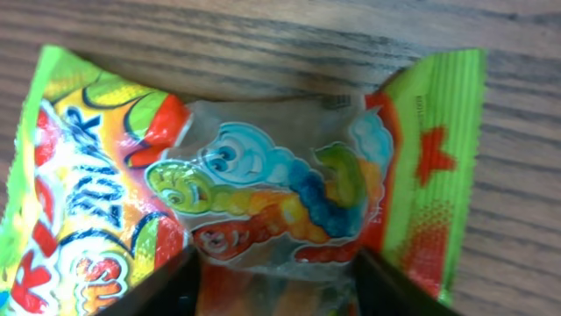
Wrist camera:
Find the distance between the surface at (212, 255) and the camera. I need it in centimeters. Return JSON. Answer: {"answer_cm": 9.2}
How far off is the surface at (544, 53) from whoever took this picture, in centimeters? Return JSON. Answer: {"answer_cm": 8.9}
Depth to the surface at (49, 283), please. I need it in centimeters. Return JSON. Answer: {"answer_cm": 9.9}
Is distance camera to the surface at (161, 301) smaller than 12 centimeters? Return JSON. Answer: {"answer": true}
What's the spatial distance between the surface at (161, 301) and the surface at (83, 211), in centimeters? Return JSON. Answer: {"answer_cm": 5.4}
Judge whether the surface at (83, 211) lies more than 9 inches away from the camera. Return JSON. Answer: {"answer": false}
